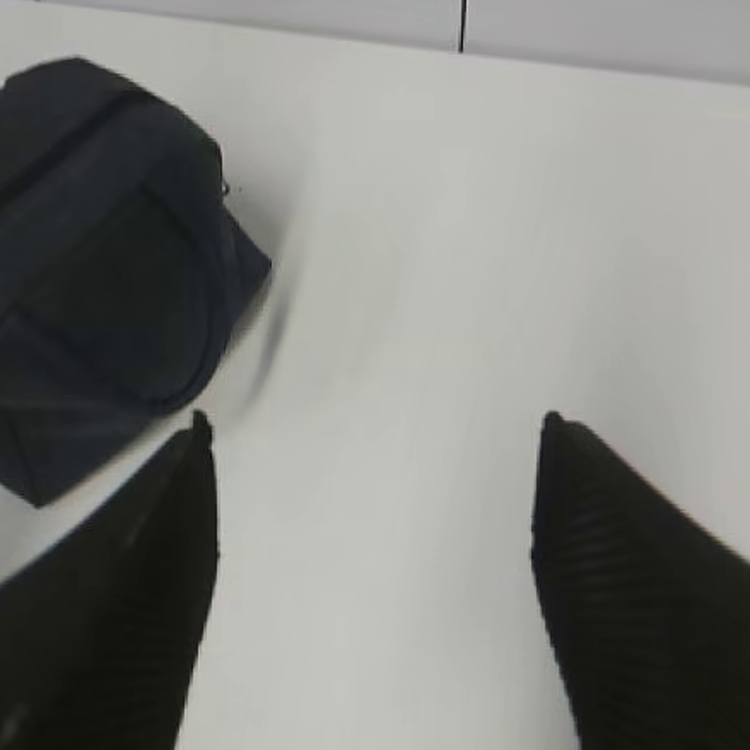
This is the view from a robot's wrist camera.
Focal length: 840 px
distance left right from fingers to the lunch bag @ (23, 272), in centimeters? Count right as positive. -16.7
I'd like the distance from the camera to the lunch bag @ (23, 272). In centimeters, please. 41.1
